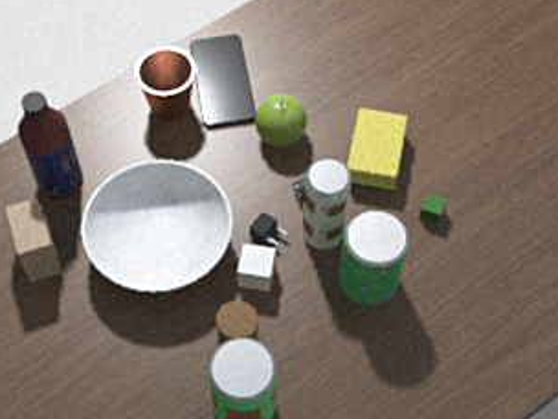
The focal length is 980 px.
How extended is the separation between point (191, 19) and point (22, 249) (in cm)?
151.6

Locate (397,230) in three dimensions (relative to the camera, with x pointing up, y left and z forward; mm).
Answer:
(-25, -136, 1148)

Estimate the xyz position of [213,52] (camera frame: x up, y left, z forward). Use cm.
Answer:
(22.5, 9.4, 141.2)

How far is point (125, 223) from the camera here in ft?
4.157

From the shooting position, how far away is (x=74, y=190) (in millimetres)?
1288

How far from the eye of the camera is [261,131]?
4.279 ft

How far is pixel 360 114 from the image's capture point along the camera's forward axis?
4.332ft

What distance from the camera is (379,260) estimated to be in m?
1.128

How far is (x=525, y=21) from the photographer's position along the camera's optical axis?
1.456 metres

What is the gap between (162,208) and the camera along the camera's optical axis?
1.281 metres

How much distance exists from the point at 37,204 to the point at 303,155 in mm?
363

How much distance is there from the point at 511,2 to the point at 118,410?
0.823 m

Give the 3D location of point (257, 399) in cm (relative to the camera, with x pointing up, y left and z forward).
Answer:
(-20.4, 2.3, 104.8)

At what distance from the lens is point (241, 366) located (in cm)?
105.9

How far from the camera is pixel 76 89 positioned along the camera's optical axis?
8.075 ft
